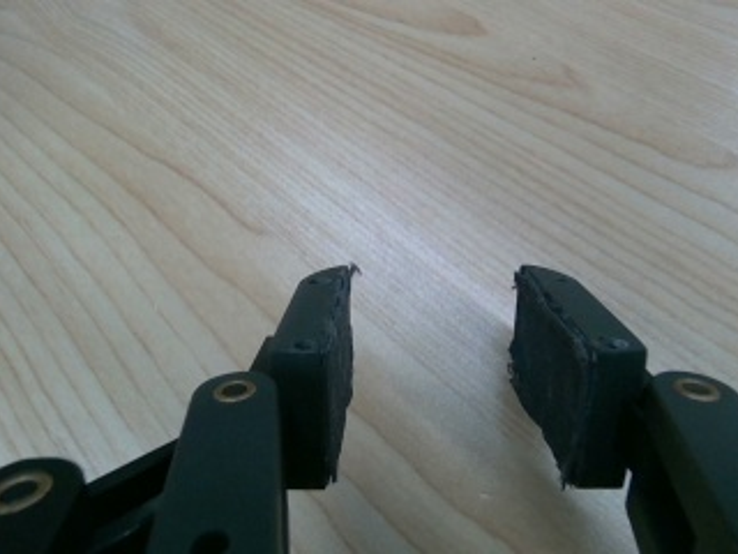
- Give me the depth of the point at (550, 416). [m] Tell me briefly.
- 0.080m from the camera.
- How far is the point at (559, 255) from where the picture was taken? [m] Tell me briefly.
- About 0.126m.
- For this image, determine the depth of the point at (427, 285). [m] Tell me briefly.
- About 0.129m from the camera.
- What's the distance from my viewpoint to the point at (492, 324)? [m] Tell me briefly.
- Somewhere near 0.122m.
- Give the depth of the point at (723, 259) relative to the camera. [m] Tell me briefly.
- 0.118m or so.
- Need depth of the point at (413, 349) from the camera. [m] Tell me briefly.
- Somewhere near 0.123m.
